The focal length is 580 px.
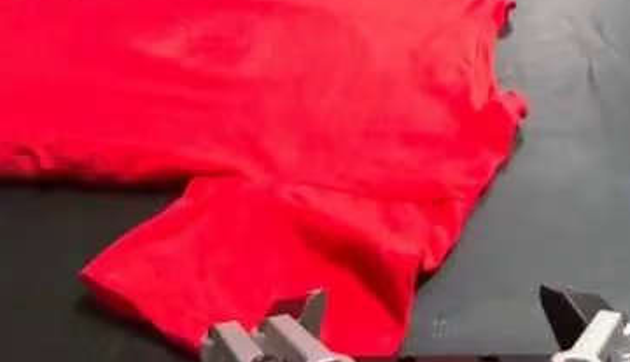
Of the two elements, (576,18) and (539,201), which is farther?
(576,18)

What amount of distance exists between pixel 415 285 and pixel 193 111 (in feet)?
0.69

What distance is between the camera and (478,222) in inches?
12.38

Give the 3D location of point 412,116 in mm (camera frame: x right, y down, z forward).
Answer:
(66, -44, 386)

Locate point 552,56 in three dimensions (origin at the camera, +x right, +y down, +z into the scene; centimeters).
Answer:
(19.6, -10.3, 45.2)

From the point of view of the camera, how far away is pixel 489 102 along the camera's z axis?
1.256ft

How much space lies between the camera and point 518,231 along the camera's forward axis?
30.5 cm

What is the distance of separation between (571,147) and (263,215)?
0.20 m

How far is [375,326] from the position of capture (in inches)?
10.46

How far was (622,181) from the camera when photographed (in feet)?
1.07

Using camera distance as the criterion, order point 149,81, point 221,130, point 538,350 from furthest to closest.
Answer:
point 149,81 → point 221,130 → point 538,350

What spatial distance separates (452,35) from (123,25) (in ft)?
0.95

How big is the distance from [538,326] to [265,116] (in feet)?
0.75

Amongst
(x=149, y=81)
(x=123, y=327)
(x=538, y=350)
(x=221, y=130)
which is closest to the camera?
(x=538, y=350)

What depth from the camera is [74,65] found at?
0.48 meters

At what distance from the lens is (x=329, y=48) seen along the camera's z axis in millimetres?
467

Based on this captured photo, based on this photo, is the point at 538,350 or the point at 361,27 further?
the point at 361,27

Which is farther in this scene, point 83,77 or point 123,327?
point 83,77

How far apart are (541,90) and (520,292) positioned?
7.93 inches

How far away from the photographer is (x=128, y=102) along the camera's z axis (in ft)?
1.41

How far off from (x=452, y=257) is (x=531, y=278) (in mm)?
42

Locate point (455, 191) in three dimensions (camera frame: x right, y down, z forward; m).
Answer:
(0.080, 0.006, 0.321)

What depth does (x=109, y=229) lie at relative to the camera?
348 millimetres
